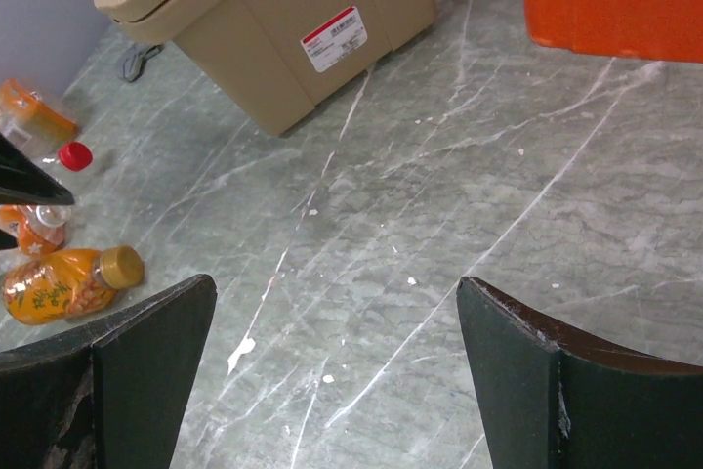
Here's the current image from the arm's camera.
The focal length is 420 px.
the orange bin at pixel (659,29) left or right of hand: right
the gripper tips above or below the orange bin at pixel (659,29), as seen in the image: below
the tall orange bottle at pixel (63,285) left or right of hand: left
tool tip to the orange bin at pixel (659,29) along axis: 8.5 inches
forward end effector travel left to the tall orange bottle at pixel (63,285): 5.2 inches
